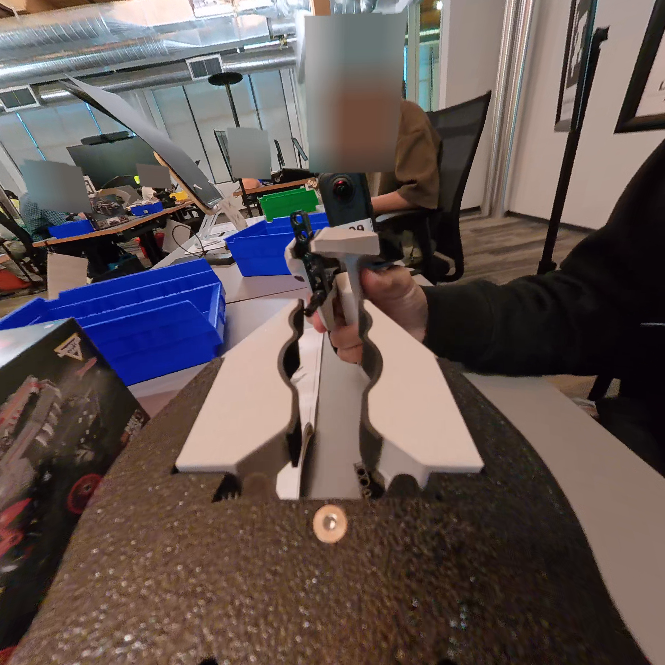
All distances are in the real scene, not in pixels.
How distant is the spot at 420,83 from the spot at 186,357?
561 cm

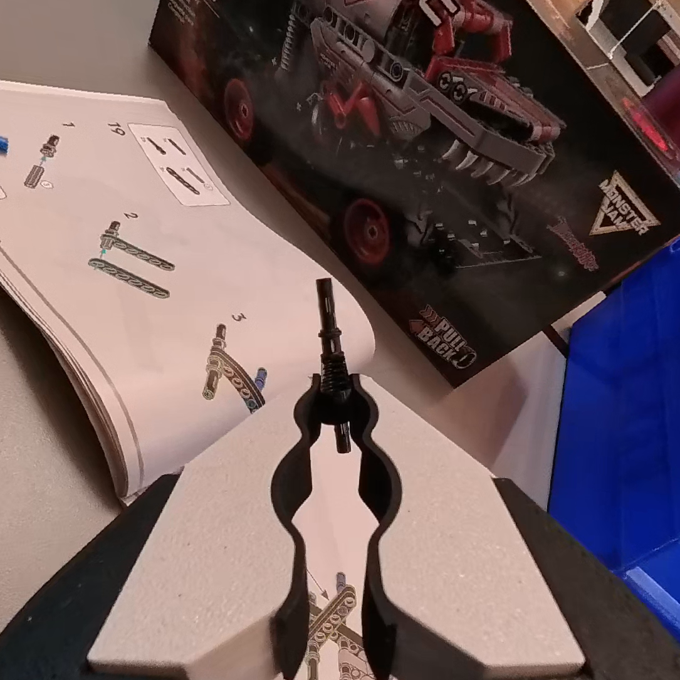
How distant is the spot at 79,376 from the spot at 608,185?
22 cm

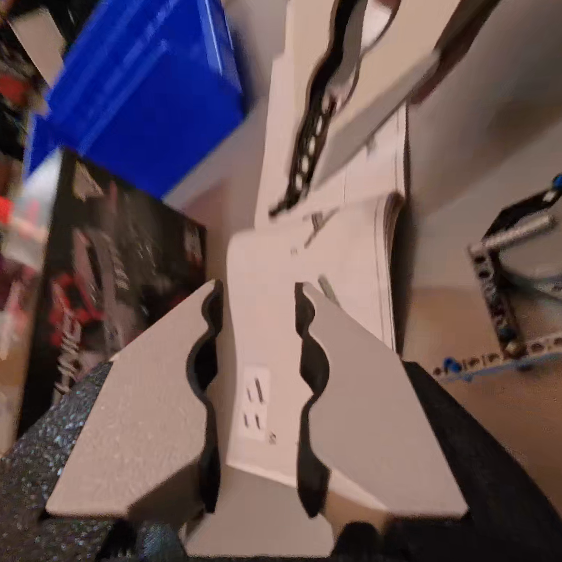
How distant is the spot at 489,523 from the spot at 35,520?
7 cm

